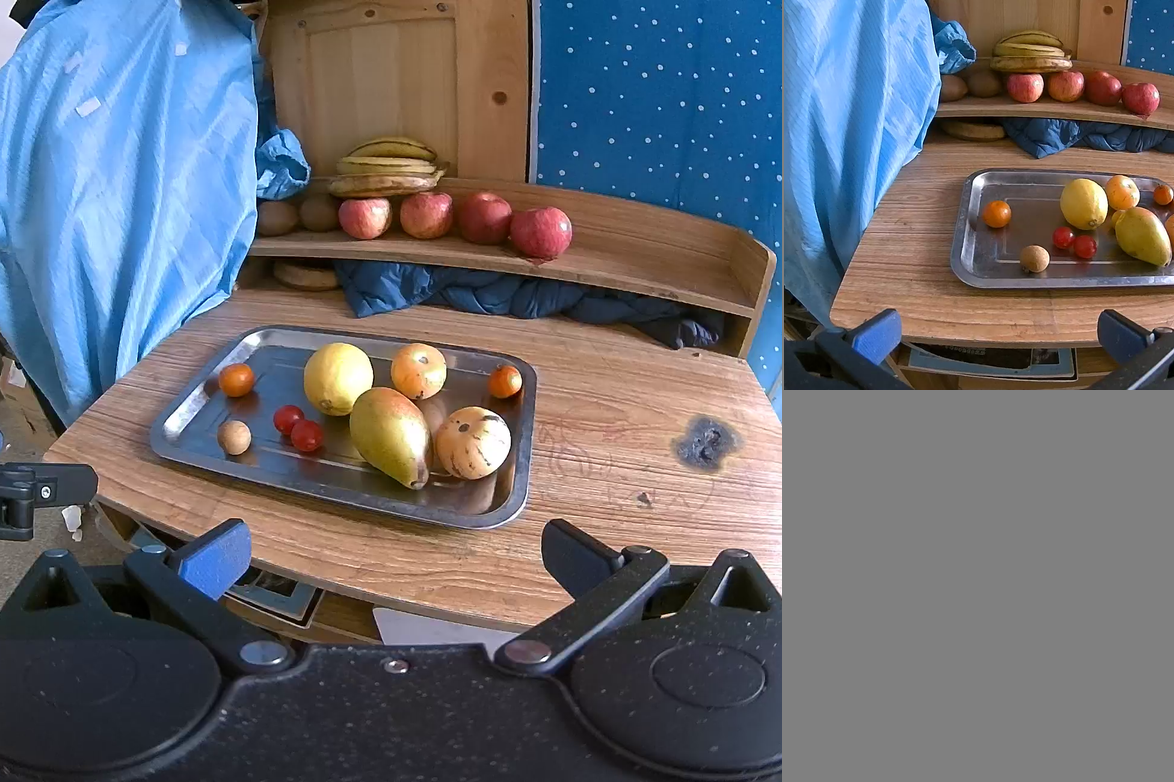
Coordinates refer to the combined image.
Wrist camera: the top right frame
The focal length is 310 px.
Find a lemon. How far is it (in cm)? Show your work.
Location: (1084, 203)
Endpoints: (1084, 178), (1084, 230)
Span in pixels = 230 - 178 = 52 px
Actual span ≈ 5.8 cm
Distance from the camera = focal length * actual span / span in pixels = 310 * 5.8 / 52 = 34.6 cm
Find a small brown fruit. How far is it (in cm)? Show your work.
Location: (1034, 259)
Endpoints: (1019, 259), (1049, 259)
Span in pixels = 1049 - 1019 = 30 px
Actual span ≈ 2.9 cm
Distance from the camera = focal length * actual span / span in pixels = 310 * 2.9 / 30 = 30.0 cm
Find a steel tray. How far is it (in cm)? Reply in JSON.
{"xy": [984, 269], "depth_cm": 31.2}
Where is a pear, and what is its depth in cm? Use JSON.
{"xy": [1142, 235], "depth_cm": 29.9}
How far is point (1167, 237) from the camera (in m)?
0.297
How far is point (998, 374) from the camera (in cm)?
35.6
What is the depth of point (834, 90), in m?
0.292
